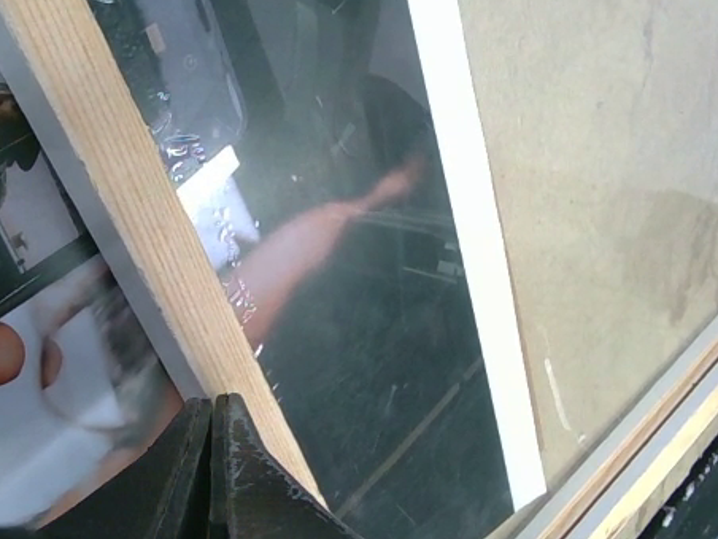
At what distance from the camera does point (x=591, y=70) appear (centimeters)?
25.9
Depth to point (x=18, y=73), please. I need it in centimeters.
11.9
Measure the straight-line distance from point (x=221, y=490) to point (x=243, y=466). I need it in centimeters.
1.0
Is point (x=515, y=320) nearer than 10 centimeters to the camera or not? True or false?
False
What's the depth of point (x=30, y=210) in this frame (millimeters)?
135
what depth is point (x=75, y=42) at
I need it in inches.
4.7
